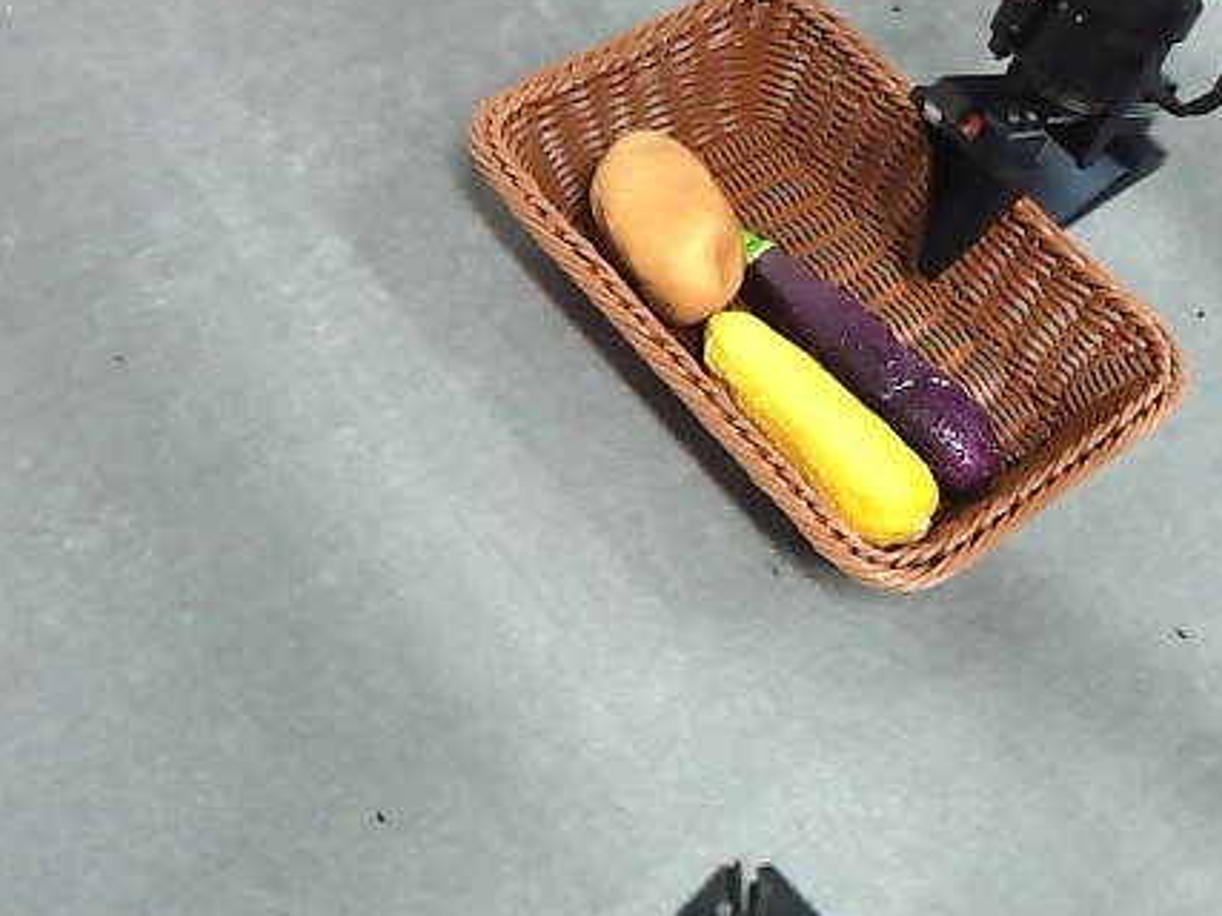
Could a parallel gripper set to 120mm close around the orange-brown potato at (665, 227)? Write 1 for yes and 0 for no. 1
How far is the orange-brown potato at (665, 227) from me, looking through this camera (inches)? About 22.3in.
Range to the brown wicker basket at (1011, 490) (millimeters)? About 519mm.
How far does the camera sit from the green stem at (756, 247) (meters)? About 0.593m.
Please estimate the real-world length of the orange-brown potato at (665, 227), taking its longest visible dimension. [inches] About 3.6in.
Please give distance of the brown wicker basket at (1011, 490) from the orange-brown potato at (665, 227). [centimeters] About 19.1cm.
